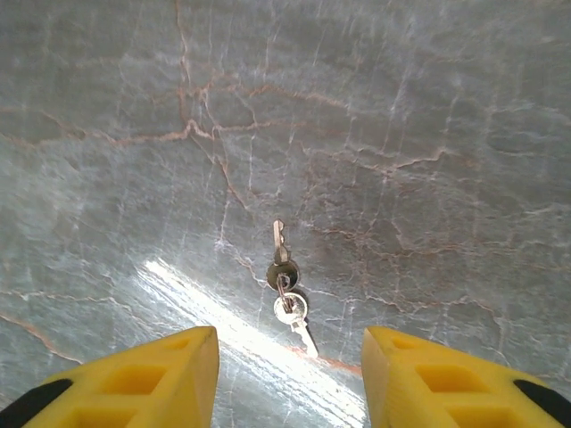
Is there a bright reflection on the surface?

Yes, a bright streak of light reflects off the surface.

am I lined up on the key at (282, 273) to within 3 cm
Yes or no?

yes

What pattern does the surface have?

Reddish-brown and pale veins on grey

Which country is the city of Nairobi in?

Kenya

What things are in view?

Keys on a ring, a marble-like surface, yellow gripper fingers

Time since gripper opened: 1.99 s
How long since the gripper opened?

1.99 s

